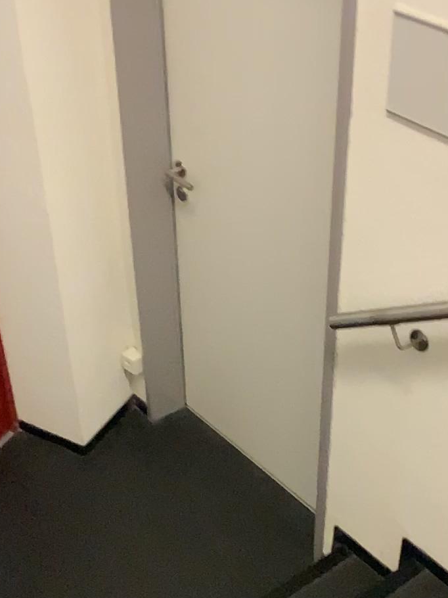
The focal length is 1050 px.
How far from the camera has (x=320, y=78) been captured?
2.68 m

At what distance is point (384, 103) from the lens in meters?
2.30

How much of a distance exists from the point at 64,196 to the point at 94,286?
0.42m

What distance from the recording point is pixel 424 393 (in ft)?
8.47

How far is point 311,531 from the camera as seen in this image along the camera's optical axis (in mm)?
3188

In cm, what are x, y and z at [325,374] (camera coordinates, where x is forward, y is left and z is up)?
(286, -28, -21)

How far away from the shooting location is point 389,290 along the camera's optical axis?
2.55m

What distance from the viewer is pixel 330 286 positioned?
276cm

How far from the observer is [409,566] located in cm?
287

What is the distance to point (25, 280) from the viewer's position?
3.40 m

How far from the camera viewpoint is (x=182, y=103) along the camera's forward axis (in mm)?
3220

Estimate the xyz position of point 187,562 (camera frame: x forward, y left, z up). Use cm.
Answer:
(332, 12, -85)

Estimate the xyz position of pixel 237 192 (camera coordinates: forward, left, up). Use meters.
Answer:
(3.18, -0.04, 0.32)
